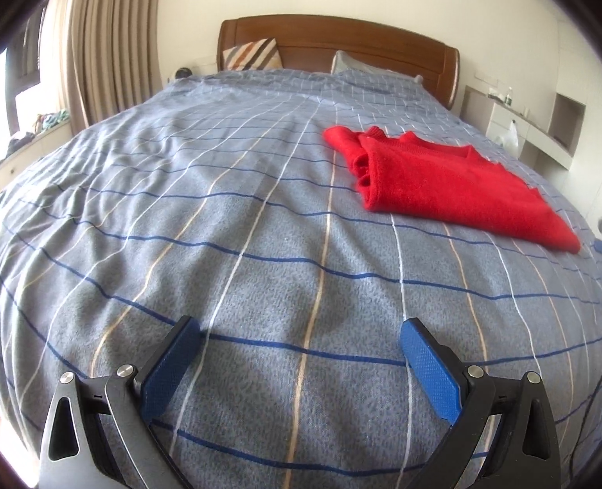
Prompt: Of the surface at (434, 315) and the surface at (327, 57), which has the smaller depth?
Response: surface at (434, 315)

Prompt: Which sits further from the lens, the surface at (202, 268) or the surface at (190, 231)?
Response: surface at (190, 231)

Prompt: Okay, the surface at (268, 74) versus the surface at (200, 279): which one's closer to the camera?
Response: surface at (200, 279)

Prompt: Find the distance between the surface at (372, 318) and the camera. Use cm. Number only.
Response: 10.9

